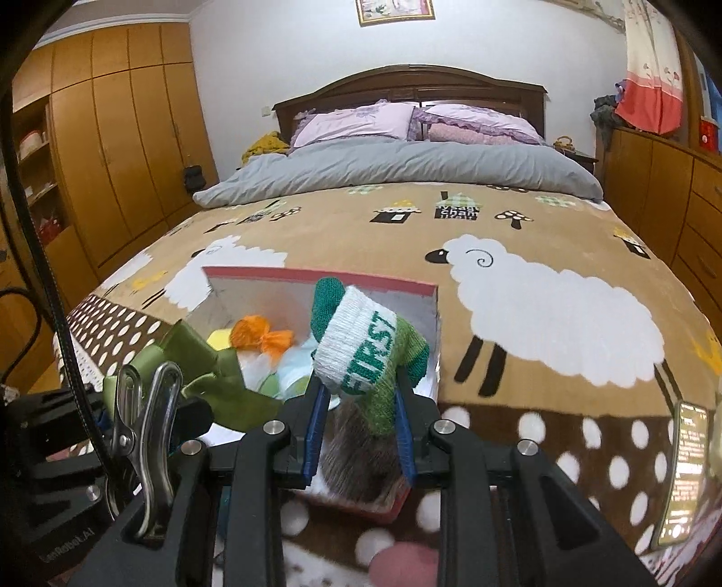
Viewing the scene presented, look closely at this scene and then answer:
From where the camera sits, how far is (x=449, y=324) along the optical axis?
29.2 centimetres

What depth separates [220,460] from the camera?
0.209 feet

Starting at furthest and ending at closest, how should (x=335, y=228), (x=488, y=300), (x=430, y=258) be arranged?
(x=335, y=228) > (x=430, y=258) > (x=488, y=300)

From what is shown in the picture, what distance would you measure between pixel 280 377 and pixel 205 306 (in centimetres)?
18.9

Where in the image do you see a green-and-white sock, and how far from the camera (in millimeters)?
(361, 348), 105 millimeters

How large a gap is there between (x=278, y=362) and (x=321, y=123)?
1639 millimetres

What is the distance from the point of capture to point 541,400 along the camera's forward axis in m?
0.196

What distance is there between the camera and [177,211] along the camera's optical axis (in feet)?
6.680

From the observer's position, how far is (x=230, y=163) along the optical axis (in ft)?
7.694

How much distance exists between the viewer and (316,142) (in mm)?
1365

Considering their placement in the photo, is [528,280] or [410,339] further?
[528,280]

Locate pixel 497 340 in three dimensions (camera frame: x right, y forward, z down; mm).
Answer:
(139, 261, 38)

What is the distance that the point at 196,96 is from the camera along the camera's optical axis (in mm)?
1826

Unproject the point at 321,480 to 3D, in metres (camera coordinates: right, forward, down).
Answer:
(-0.025, 0.144, 0.108)

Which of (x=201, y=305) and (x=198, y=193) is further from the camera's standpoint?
(x=198, y=193)

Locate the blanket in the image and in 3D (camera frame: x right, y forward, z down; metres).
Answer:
(541, 235), at (0.349, 0.447, -0.132)

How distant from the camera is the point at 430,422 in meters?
0.080

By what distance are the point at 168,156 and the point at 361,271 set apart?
100.04 inches

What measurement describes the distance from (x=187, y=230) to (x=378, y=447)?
1.078 metres
